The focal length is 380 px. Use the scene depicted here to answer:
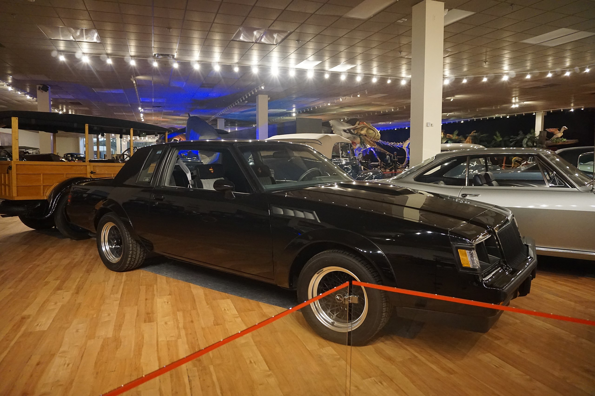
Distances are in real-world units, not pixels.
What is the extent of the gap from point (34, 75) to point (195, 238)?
1545 centimetres

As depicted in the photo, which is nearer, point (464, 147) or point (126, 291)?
point (126, 291)

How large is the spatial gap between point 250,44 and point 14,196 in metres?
7.33

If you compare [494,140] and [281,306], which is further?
[494,140]

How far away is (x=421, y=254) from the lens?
7.07ft

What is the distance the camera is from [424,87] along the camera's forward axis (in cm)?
784

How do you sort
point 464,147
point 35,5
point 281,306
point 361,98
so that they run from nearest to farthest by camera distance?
point 281,306
point 464,147
point 35,5
point 361,98

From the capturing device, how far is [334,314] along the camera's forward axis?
6.66 feet

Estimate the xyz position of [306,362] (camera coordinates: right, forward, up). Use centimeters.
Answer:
(3, 134, -58)

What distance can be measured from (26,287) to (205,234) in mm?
2076

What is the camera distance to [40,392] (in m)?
2.09

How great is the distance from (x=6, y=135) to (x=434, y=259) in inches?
1377

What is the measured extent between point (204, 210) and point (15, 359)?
5.14 ft

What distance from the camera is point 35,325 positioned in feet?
9.57

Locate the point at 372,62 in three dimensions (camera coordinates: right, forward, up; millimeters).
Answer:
(2515, 12766, 4534)

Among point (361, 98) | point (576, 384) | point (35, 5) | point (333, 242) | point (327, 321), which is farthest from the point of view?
point (361, 98)

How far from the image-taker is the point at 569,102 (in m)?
20.7

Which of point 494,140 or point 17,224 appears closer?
point 17,224

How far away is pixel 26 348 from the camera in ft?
8.42

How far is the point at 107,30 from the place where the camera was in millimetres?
9602

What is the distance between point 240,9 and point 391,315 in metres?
7.95

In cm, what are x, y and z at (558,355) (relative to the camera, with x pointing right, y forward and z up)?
(88, 129, -53)

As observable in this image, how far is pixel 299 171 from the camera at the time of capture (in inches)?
136
